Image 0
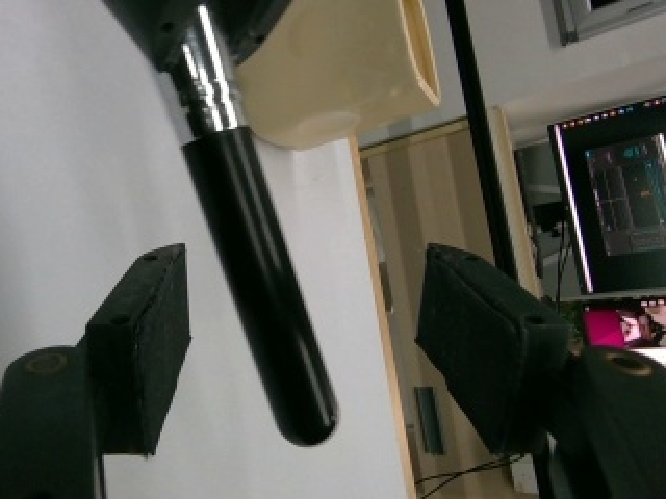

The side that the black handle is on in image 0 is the left.
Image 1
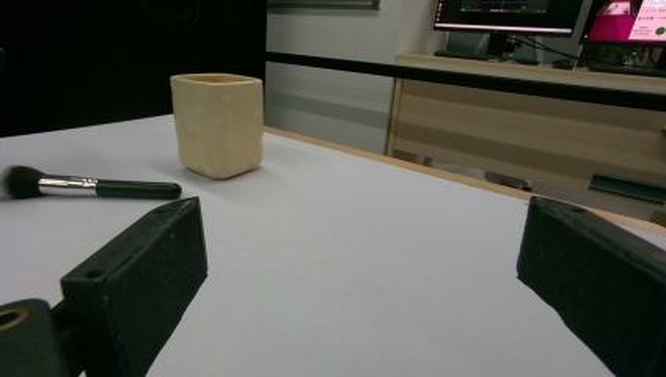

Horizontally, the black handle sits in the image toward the left.
